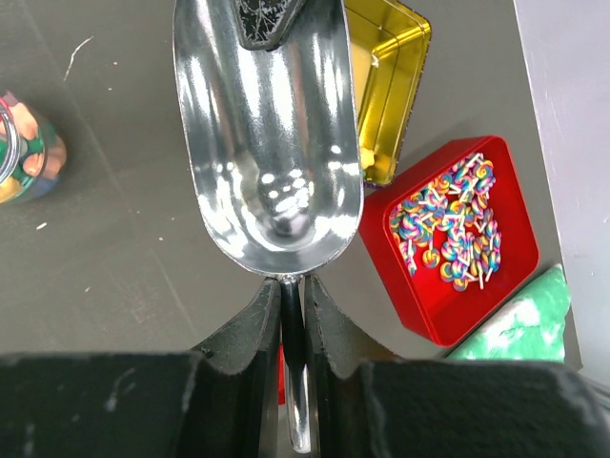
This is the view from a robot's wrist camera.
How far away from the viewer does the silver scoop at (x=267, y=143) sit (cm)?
13.2 centimetres
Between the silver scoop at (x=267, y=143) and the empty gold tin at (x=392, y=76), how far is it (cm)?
32.3 centimetres
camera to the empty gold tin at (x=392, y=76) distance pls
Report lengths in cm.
40.4 centimetres
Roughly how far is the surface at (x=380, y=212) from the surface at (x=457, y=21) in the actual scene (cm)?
26.4 centimetres
